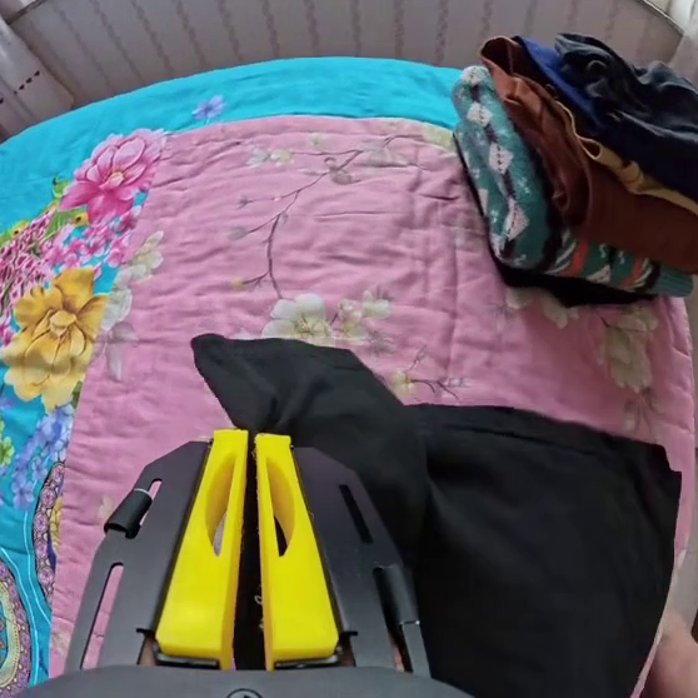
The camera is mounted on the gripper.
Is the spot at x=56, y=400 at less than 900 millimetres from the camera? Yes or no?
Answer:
yes
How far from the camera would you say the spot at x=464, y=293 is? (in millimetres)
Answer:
450
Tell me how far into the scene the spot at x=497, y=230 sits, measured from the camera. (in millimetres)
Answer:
433
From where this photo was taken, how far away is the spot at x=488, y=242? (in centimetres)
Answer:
49
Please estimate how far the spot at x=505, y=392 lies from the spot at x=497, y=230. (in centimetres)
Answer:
20
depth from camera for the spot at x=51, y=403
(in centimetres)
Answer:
38
